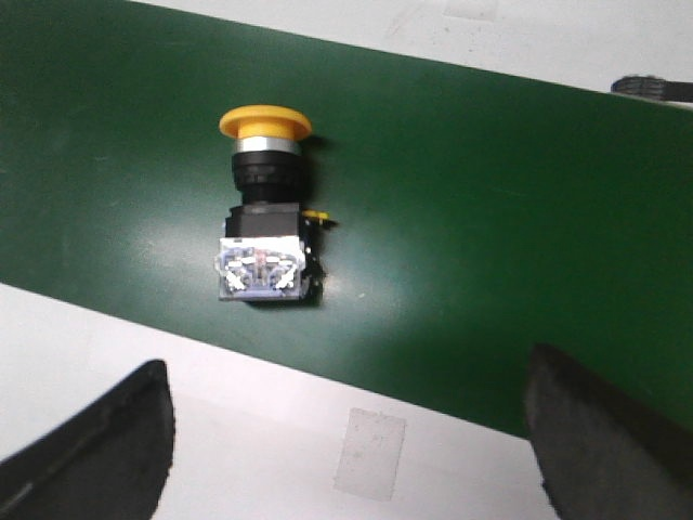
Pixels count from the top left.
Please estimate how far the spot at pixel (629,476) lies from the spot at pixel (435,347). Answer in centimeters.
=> Close to 14.4 cm.
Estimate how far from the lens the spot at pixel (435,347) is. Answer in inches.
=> Around 8.7 in.
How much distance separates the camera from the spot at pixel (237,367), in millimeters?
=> It's about 300 mm away.
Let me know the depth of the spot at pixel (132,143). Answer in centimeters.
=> 25.0 cm or so.
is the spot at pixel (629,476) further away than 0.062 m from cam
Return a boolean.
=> true
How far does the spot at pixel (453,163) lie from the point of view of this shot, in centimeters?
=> Around 23.3 cm.
